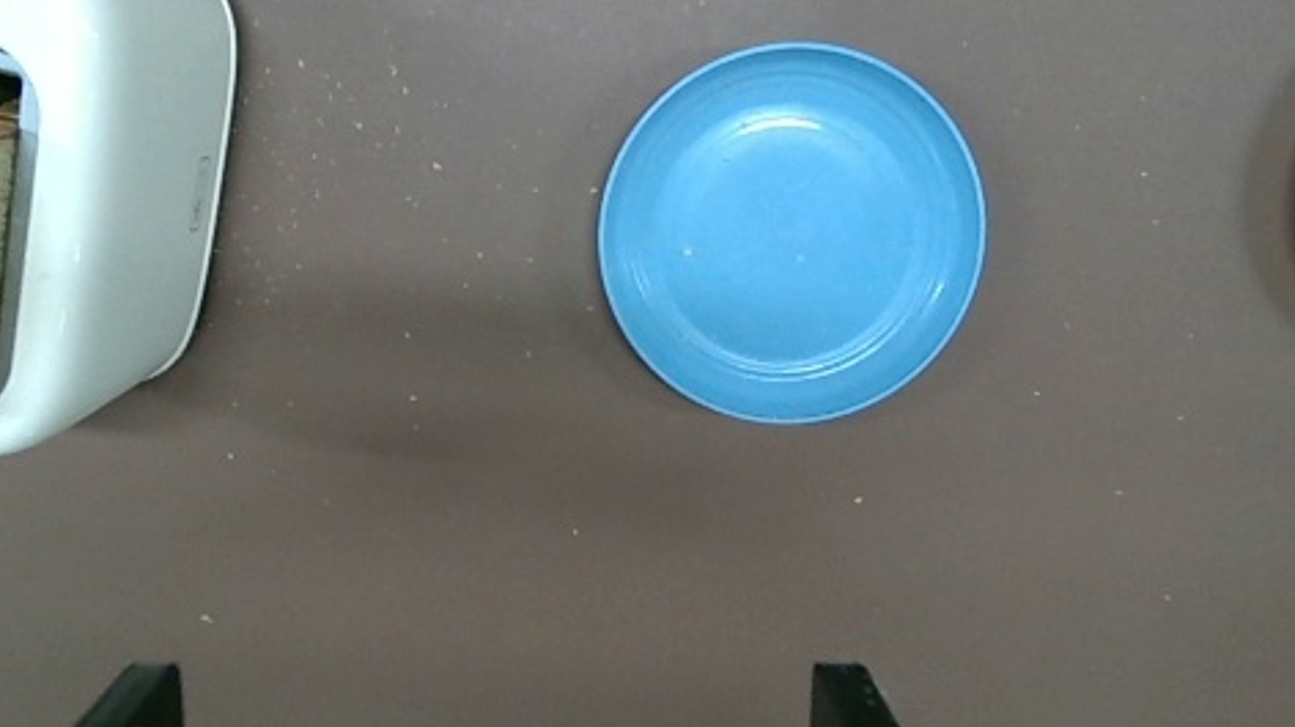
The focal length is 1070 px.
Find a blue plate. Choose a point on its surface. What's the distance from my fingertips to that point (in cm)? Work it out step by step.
Where the fingertips would meet: pixel (501, 685), depth: about 16.4 cm
Blue plate: pixel (794, 209), depth: about 56.2 cm
Forward = object depth - fingertip depth = 56.2 - 16.4 = 39.8 cm
Right of the fingertips: about 13.0 cm
Down from the fingertips: about -10.1 cm
Distance = sqrt(forward^2 + right^2 + down^2) = sqrt(39.8^2 + 13.0^2 + (-10.1)^2) = 43.1 cm
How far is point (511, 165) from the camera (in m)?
0.565
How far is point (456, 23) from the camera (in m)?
0.551
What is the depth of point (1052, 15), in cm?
54.9
